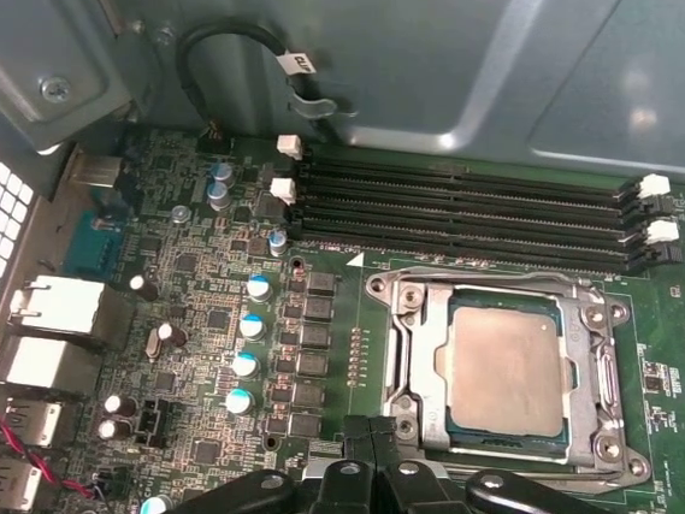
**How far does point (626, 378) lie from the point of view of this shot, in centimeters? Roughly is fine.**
18cm

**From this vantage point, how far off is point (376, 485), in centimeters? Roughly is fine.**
11cm

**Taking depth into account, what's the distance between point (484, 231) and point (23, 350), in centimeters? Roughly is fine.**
17cm

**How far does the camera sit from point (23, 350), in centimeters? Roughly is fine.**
14cm

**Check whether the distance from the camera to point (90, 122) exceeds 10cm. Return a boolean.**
true

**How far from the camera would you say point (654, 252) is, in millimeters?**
180mm

